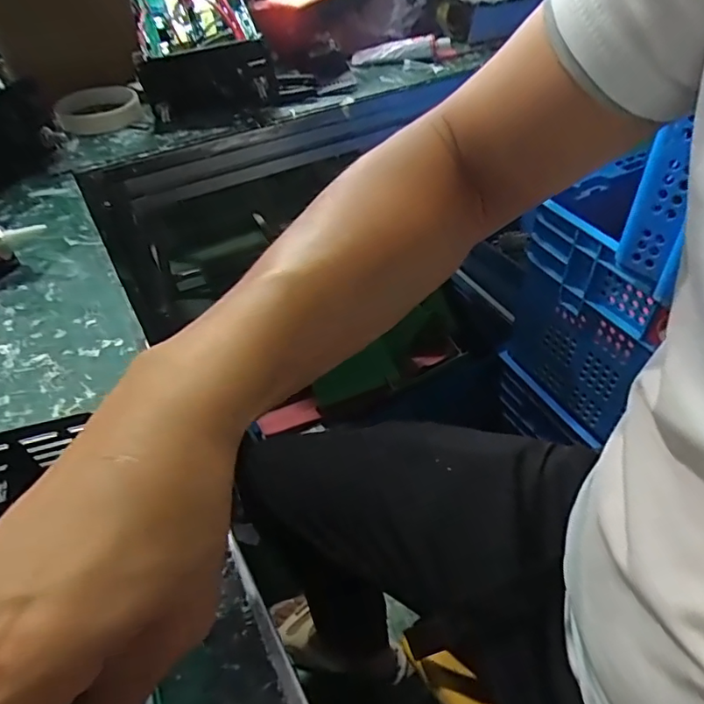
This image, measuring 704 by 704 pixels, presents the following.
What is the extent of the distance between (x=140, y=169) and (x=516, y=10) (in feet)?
1.67

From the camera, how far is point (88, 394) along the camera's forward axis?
317 millimetres

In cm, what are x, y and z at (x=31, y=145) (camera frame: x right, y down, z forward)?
(-29.5, -18.9, 50.0)

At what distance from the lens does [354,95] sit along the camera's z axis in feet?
1.99

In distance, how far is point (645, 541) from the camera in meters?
0.26

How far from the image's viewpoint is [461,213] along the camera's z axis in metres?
0.29

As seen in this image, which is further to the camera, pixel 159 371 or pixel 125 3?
pixel 125 3

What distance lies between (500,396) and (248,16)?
684 mm

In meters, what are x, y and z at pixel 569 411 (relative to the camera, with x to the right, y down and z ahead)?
(0.331, 0.091, 0.827)

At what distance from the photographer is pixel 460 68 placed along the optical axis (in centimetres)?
66.1

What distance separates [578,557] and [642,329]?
0.41 metres

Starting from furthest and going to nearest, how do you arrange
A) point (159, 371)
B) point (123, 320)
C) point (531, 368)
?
point (531, 368)
point (123, 320)
point (159, 371)

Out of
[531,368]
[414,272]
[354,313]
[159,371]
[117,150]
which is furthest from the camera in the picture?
[531,368]

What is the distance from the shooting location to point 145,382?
18.6 cm

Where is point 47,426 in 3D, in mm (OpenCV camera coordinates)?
(-122, 30, 218)

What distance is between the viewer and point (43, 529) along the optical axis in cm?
15.1

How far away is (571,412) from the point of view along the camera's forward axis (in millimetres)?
825

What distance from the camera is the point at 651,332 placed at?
2.081 ft

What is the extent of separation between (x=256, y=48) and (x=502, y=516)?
488 mm

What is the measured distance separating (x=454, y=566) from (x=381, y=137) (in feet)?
1.61

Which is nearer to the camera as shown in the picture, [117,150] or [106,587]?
[106,587]

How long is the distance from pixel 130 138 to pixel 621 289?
0.57m
